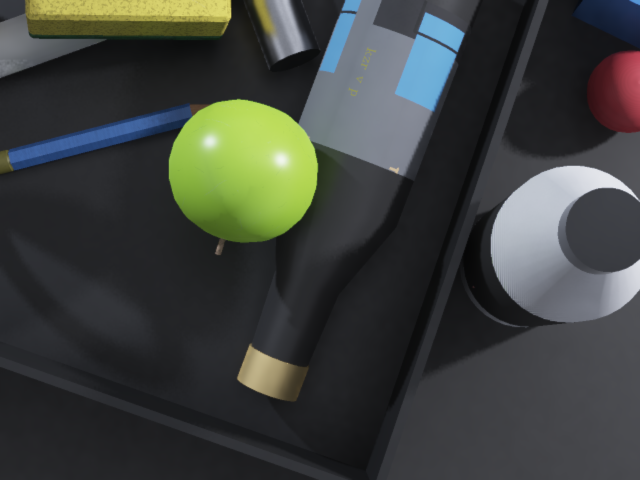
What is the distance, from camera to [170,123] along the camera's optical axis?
1.813ft

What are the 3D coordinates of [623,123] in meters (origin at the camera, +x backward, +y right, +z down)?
(-0.538, 0.145, -0.056)

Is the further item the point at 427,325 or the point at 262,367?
the point at 262,367

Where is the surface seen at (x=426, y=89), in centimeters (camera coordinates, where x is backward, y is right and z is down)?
(-50.3, 4.8, -6.7)

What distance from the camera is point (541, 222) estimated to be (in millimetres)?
423

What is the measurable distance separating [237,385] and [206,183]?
0.133 meters

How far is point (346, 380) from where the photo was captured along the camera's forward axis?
0.550 meters

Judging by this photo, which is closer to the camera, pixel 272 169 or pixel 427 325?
pixel 272 169

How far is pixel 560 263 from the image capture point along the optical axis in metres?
0.416

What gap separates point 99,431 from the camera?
1.805 ft

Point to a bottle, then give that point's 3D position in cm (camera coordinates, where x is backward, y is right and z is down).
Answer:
(358, 167), at (-49.8, 1.7, -3.2)

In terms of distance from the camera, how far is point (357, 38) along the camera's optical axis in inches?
19.73

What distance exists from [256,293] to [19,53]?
0.163 meters

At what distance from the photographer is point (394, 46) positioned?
495 millimetres

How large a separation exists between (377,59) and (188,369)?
177 mm

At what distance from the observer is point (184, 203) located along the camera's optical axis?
469 mm

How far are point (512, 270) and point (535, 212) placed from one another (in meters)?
0.026

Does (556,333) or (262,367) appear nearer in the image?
(262,367)
